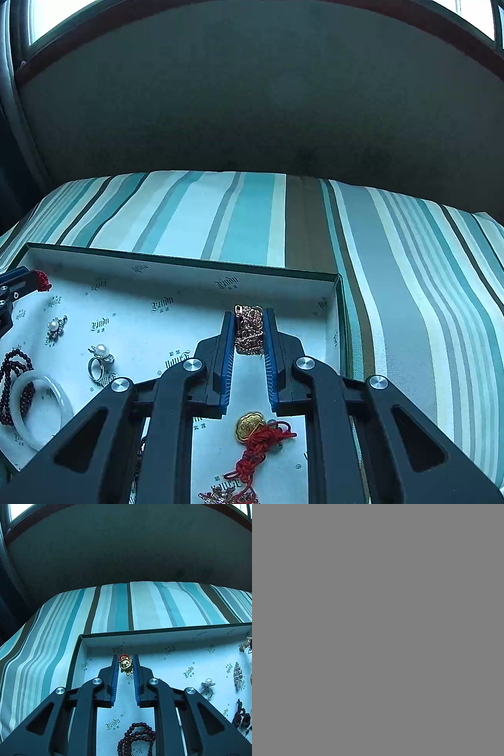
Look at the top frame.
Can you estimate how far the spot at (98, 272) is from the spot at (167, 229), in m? 0.086m.
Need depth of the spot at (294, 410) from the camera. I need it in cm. 6.3cm.
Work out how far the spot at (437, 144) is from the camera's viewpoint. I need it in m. 0.429m.
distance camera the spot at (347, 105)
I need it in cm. 42.5cm.
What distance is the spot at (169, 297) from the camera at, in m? 0.180m.
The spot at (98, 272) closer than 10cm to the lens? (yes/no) No.
